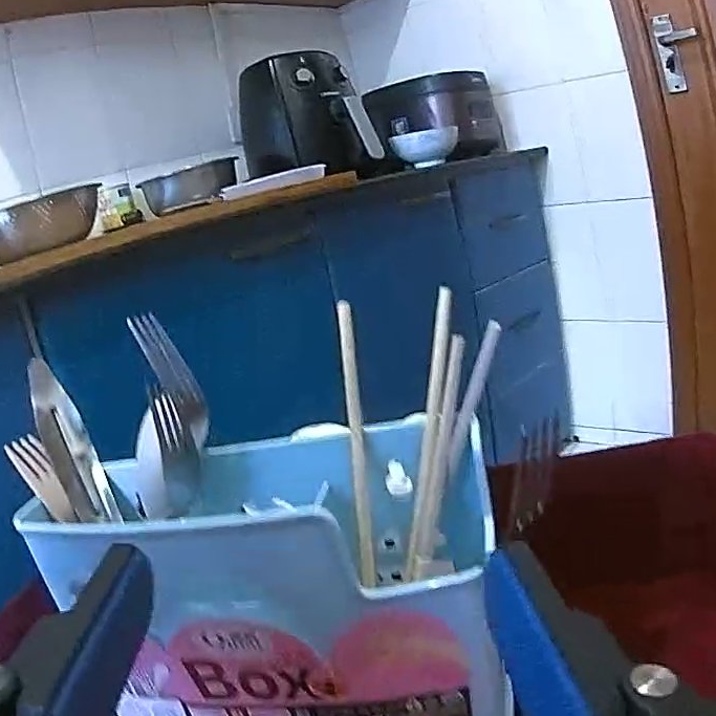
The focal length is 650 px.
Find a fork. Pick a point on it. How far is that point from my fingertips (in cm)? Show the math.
Where the fingertips would meet: at (320, 569), depth: about 12.9 cm
Fork: at (147, 330), depth: about 26.7 cm
Ahead = object depth - fingertip depth = 26.7 - 12.9 = 13.8 cm
Right of the fingertips: about -7.2 cm
Down from the fingertips: about -6.2 cm
Distance = sqrt(ahead^2 + right^2 + down^2) = sqrt(13.8^2 + (-7.2)^2 + (-6.2)^2) = 16.8 cm
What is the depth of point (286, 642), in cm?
22.1
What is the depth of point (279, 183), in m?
0.94
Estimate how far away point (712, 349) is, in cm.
130.0
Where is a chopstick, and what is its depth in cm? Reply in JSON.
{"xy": [461, 435], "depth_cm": 24.0}
